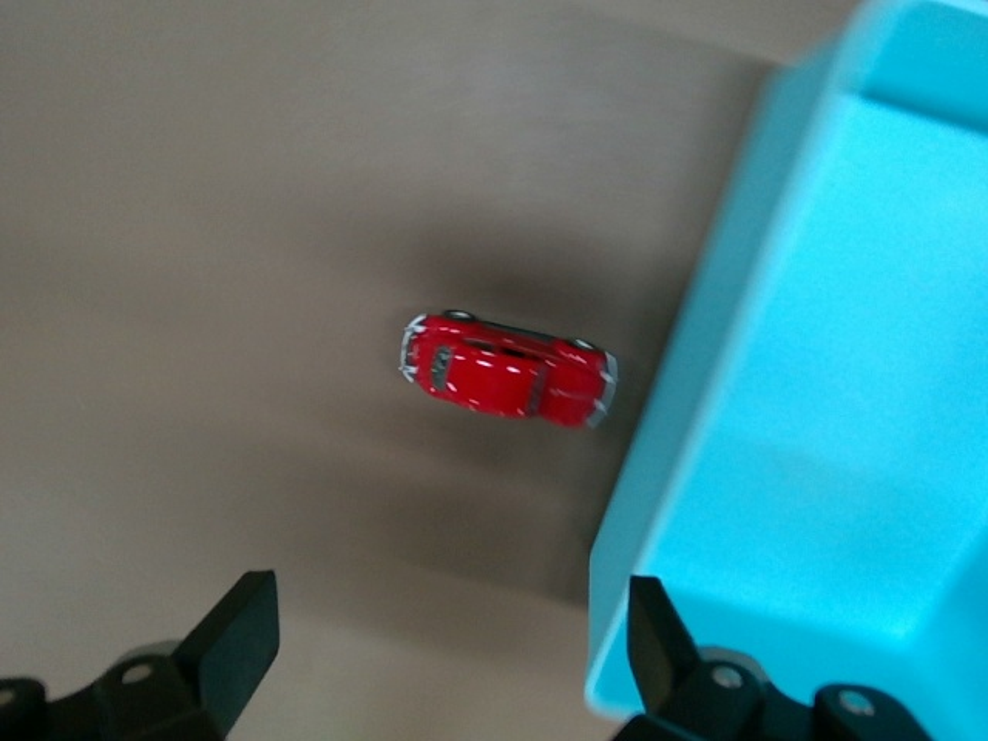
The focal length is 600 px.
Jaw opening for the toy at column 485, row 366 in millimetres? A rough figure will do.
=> Close to 48 millimeters.
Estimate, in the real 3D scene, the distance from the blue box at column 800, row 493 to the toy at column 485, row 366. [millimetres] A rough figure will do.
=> 209 millimeters
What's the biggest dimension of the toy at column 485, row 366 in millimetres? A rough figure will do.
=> It's about 115 millimeters long.
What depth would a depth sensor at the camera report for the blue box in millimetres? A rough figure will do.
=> I'd say 354 millimeters.
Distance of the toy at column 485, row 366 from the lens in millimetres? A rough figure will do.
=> Estimated at 297 millimeters.
